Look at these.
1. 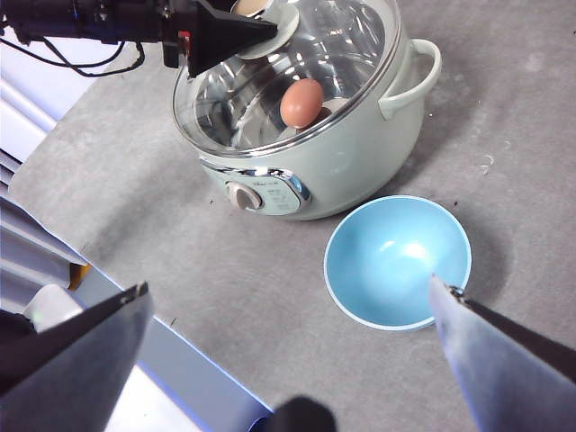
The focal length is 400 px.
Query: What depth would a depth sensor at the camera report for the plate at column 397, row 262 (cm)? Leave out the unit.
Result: 37.8
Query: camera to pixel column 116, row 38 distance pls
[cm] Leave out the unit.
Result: 33.2
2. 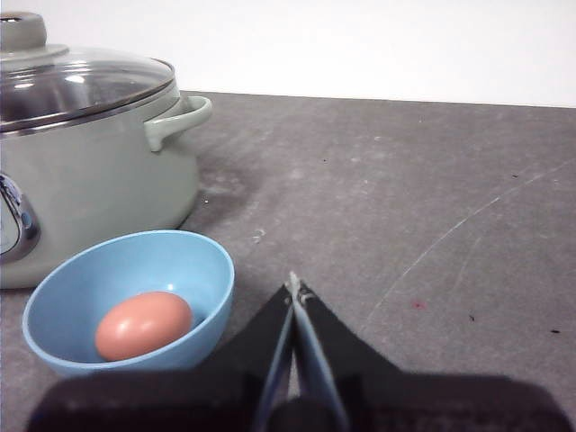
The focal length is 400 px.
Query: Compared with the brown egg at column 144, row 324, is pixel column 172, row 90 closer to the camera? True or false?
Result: False.
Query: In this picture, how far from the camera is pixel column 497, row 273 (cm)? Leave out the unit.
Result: 32.7
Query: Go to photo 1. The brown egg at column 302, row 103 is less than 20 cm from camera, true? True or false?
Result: False.
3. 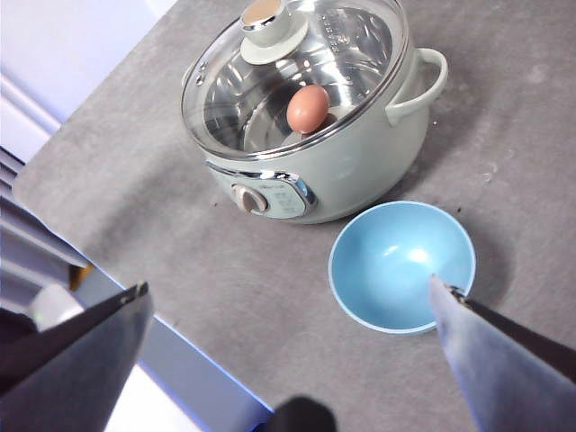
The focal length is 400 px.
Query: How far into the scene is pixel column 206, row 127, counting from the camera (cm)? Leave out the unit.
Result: 41.8
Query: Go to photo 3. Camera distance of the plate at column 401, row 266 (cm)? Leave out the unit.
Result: 38.2
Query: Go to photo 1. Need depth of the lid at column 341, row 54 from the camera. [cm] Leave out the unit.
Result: 44.2
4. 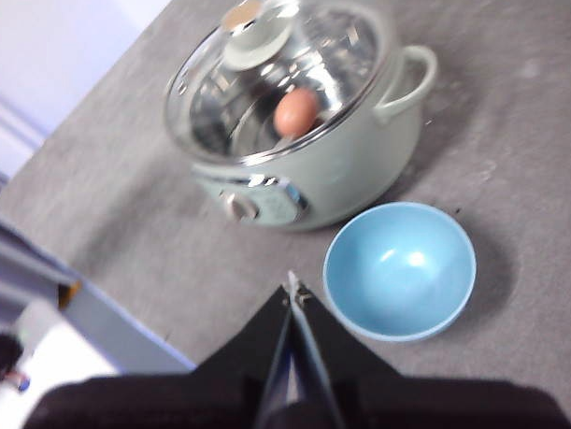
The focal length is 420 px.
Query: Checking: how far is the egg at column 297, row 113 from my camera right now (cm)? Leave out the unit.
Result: 43.8
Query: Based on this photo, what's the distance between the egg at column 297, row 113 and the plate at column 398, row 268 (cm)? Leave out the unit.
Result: 18.8
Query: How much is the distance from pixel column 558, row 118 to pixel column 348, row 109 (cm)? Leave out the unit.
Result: 22.5
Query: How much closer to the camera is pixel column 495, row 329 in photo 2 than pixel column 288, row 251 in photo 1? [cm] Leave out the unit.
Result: 16.5
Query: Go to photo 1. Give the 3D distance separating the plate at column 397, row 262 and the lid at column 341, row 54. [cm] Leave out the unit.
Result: 23.2
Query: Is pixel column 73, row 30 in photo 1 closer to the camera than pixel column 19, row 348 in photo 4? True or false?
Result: True.
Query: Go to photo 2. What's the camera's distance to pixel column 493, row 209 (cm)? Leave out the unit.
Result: 40.9
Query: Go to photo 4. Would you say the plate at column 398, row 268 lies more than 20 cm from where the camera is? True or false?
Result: True.
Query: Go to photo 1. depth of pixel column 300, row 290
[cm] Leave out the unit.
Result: 41.6
